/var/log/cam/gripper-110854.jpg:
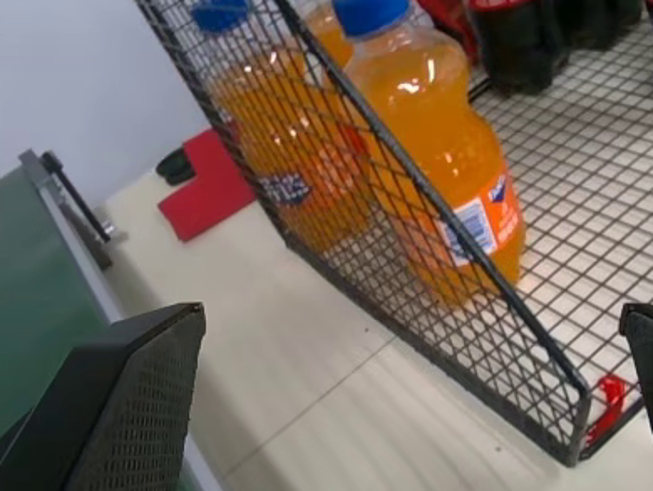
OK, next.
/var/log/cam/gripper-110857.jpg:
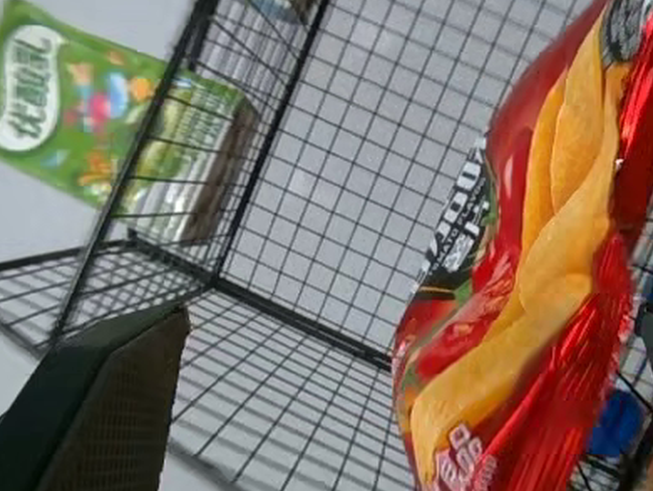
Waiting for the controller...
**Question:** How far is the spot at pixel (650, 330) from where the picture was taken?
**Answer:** 10.2 centimeters

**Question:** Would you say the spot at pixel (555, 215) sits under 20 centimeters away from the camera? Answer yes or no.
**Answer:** yes

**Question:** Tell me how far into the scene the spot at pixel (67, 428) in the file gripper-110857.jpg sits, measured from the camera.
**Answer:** 6.7 centimeters

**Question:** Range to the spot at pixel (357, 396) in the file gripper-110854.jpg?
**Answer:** 31.5 centimeters

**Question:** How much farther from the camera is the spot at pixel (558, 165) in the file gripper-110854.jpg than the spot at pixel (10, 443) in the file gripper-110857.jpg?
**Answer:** 31.3 centimeters

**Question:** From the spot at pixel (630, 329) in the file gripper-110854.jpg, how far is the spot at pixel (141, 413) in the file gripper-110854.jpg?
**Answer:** 7.5 centimeters

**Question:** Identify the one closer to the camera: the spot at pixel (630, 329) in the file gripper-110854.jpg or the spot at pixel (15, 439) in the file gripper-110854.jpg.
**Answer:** the spot at pixel (15, 439) in the file gripper-110854.jpg

